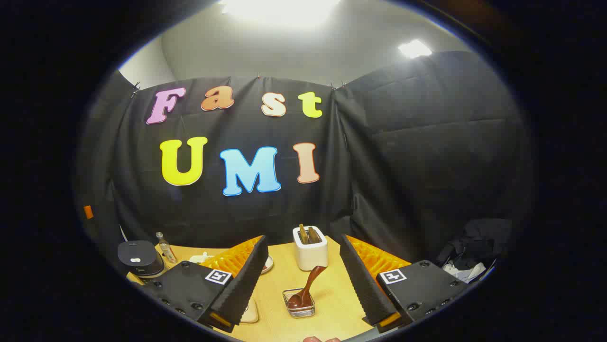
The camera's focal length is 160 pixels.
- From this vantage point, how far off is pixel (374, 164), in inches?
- Around 39 inches
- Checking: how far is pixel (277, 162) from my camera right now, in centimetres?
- Around 102 centimetres
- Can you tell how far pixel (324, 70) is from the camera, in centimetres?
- Around 123 centimetres
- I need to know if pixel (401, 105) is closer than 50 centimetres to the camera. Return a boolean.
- False
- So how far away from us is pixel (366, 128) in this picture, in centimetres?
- Around 100 centimetres
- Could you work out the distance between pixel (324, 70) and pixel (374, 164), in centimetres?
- Around 120 centimetres
